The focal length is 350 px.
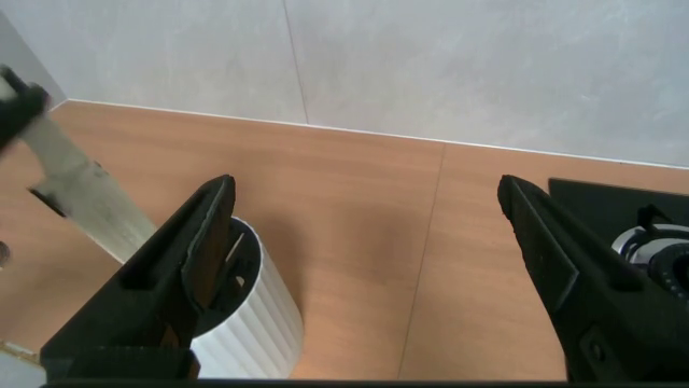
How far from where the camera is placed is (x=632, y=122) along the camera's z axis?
25.03 inches

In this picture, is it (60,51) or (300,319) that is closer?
(300,319)

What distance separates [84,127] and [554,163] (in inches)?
44.90

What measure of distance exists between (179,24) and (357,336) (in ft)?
2.36

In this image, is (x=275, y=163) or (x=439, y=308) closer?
(x=439, y=308)

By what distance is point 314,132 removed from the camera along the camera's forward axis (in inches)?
32.57

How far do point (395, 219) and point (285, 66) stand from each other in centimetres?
40.2

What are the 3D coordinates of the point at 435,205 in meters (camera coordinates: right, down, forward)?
(0.171, 0.022, 0.644)

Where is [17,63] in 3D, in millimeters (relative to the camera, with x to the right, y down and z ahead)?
(-843, -339, 923)

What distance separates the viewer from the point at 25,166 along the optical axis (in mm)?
851

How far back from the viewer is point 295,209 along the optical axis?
2.174 ft

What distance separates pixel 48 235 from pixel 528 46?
3.094 feet

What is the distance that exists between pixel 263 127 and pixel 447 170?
0.45 meters

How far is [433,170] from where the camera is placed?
27.75 inches

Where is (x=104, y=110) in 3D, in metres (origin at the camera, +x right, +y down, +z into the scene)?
(-0.669, -0.233, 0.998)

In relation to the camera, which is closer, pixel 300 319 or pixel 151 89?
pixel 300 319

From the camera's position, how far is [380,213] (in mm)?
640

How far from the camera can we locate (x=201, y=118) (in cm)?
91.6

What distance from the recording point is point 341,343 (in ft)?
1.60

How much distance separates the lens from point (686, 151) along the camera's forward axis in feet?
2.12

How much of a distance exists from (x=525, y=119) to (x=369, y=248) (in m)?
0.41
